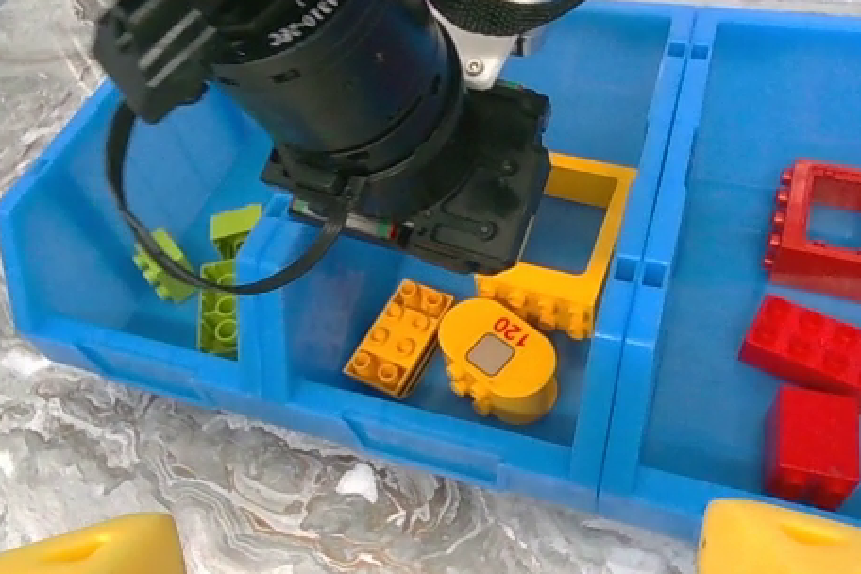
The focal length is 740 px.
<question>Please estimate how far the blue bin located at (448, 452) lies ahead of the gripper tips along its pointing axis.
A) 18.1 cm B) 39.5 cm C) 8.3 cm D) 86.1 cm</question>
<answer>A</answer>
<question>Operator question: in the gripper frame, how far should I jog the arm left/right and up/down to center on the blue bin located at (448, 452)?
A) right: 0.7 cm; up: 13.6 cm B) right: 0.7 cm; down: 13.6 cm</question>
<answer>B</answer>
